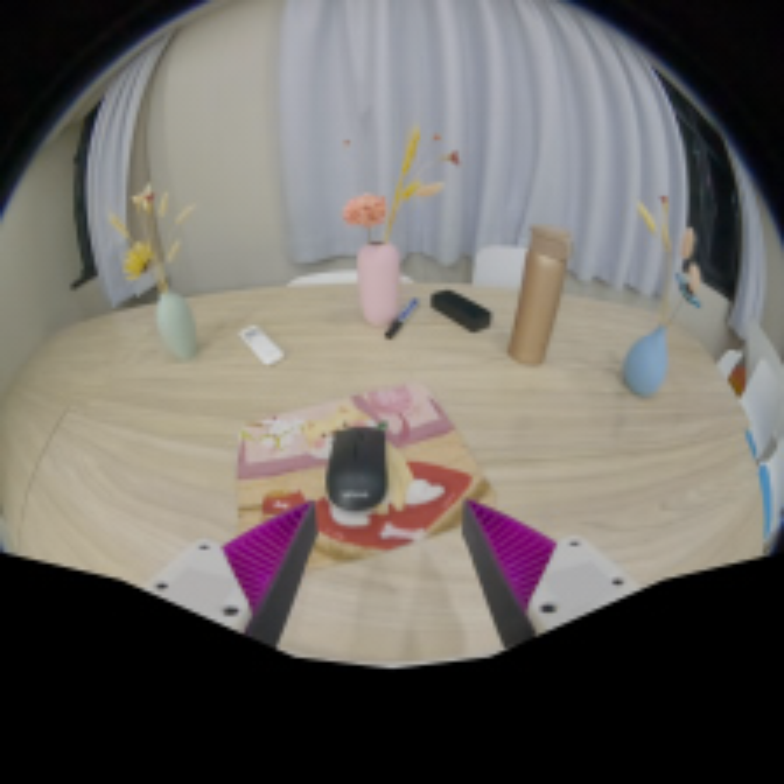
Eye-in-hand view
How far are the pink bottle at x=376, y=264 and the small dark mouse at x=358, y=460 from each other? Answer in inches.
The vector from the pink bottle at x=376, y=264 to the small dark mouse at x=358, y=460 has a length of 12.5 in.
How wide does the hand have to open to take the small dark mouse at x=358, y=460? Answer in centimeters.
Measured across, the small dark mouse at x=358, y=460 comes to 5.7 cm.
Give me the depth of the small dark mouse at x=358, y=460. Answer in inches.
From the lens, the small dark mouse at x=358, y=460 is about 11.2 in away.
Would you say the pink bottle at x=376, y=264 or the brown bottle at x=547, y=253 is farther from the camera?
Between the pink bottle at x=376, y=264 and the brown bottle at x=547, y=253, the greater distance from the camera belongs to the pink bottle.
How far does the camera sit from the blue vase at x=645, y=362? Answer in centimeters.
The blue vase at x=645, y=362 appears at a camera distance of 35.1 cm.
